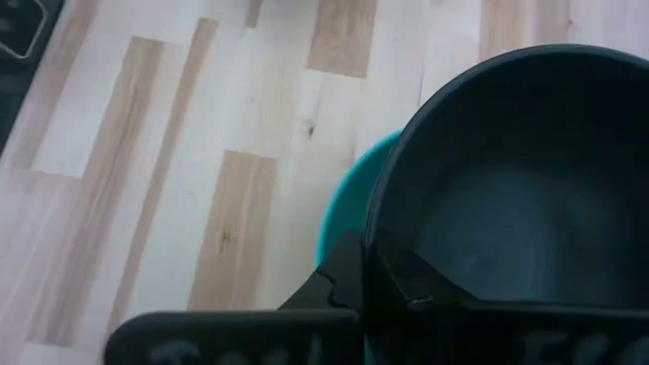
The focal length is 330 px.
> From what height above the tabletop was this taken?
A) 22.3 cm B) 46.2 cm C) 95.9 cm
A)
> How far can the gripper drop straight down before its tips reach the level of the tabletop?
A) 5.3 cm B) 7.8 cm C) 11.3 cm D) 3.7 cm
C)
